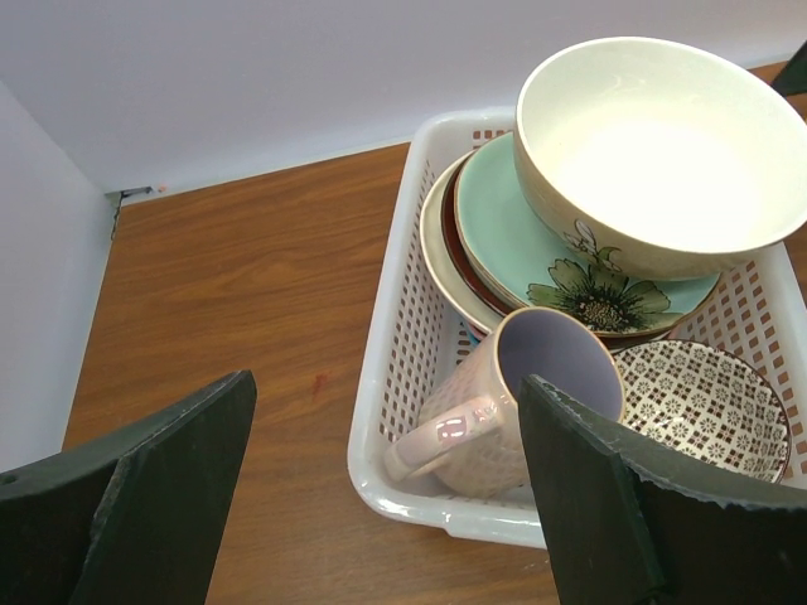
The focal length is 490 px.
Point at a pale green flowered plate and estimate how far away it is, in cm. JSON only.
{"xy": [522, 261], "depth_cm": 35.1}
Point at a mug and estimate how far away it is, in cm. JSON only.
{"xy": [467, 437], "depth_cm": 25.0}
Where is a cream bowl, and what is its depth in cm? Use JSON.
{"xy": [662, 158], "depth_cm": 34.1}
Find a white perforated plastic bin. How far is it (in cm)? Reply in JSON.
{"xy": [754, 318], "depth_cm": 31.7}
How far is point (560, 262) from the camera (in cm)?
35.5
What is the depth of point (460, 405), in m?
0.259
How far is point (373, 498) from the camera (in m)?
0.266
